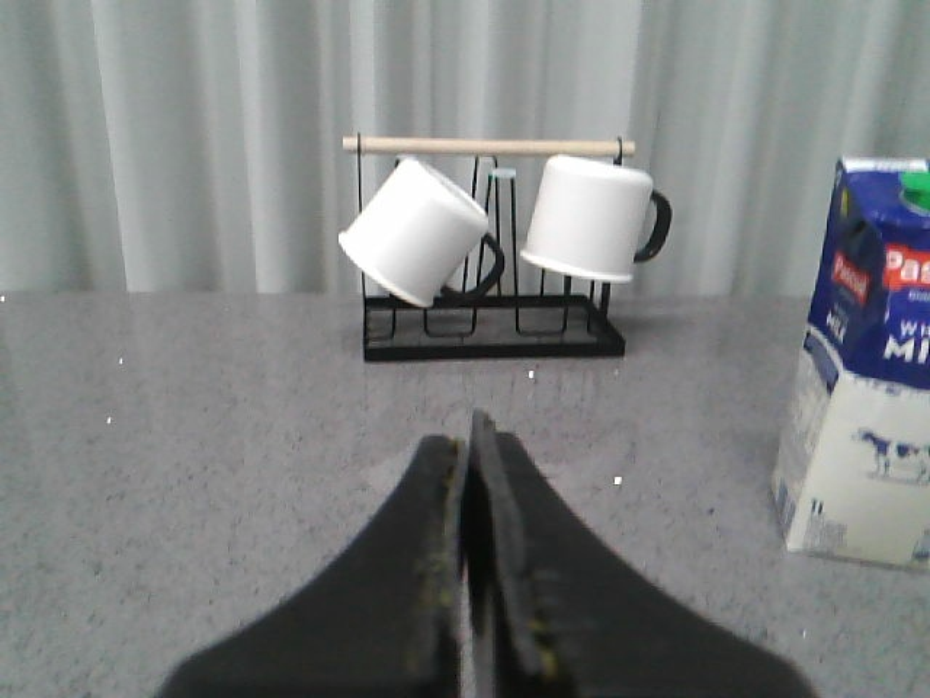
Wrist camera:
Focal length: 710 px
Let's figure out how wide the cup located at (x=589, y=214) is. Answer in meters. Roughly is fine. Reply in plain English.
For the cup located at (x=589, y=214), the width is 0.09 m.

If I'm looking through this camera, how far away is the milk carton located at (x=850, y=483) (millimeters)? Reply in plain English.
The estimated depth of the milk carton located at (x=850, y=483) from the camera is 356 mm.

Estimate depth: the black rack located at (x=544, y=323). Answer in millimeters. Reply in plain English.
The estimated depth of the black rack located at (x=544, y=323) from the camera is 681 mm.

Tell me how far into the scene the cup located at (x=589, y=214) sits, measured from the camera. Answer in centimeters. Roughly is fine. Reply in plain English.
From the viewpoint of this photo, the cup located at (x=589, y=214) is 54 cm away.

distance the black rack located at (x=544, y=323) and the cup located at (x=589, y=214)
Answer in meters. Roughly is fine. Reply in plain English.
The distance separating the black rack located at (x=544, y=323) and the cup located at (x=589, y=214) is roughly 0.16 m.

